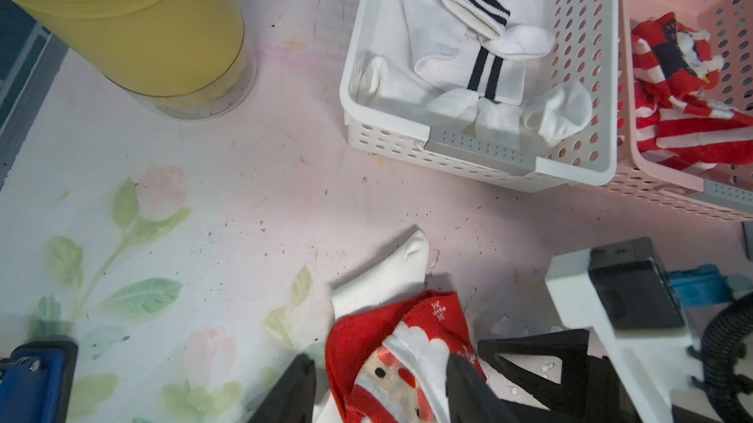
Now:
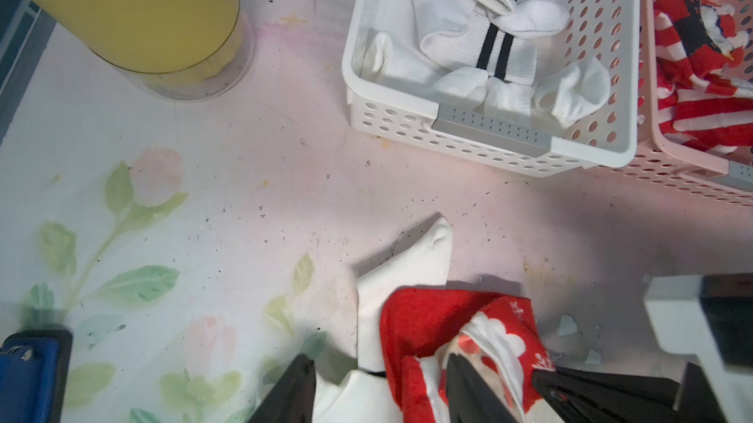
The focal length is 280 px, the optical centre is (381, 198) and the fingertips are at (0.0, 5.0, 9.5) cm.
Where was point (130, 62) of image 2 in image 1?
[140, 86]
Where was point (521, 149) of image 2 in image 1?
[508, 169]
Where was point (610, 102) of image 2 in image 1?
[592, 123]
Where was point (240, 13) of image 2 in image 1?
[244, 39]
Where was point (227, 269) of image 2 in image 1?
[229, 282]
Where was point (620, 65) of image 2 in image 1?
[601, 88]
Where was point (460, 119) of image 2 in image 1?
[450, 141]
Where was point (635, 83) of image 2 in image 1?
[615, 106]
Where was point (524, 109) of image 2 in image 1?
[513, 128]
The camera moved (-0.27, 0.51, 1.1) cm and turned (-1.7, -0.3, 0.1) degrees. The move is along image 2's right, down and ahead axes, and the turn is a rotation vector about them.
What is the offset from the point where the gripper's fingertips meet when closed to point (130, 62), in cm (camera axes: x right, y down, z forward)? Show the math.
Same point in image 1: (140, 86)
Lens distortion: small
With the camera's turn undone = (140, 86) rotated by (1.7, 0.3, -0.1) degrees = (139, 77)
Shift in y = 77 - 62 = 15 px
Pixels from centre = 77 - 198 = -121 px
Depth = (focal length * move down - pixels from centre * move ahead) / shift = (280 * 0.51 - (-121) * 1.1) / 15 = (142.8 - (-133.1)) / 15 = 275.9 / 15 = 18.4 cm
Right of the camera ≈ -16.5 cm
Down from the camera ≈ -8.4 cm
From the fingertips = (right, down, depth) - fingertips = (-16.5, -8.4, 18.4) - (0.0, 5.0, 9.5) = (-16.5, -13.4, 8.9) cm
Would the fingertips close on that exact spot? no
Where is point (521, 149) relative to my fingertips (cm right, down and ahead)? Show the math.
Same point in image 1: (508, 169)
Lens distortion: small
With the camera's turn undone = (508, 169) rotated by (1.7, 0.3, -0.1) degrees = (510, 160)
Shift in x = 510 - 521 = -11 px
Pixels from centre = 510 - 381 = 129 px
Depth = (focal length * move right - pixels from centre * move ahead) / shift = (280 * (-0.27) - 129 * 1.1) / (-11) = (-75.6 - 141.9) / (-11) = -217.5 / (-11) = 19.8 cm
Right of the camera ≈ 9.9 cm
Down from the camera ≈ -3.2 cm
From the fingertips = (right, down, depth) - fingertips = (9.9, -3.2, 19.8) - (0.0, 5.0, 9.5) = (9.9, -8.2, 10.3) cm
Would the fingertips close on that exact spot? no
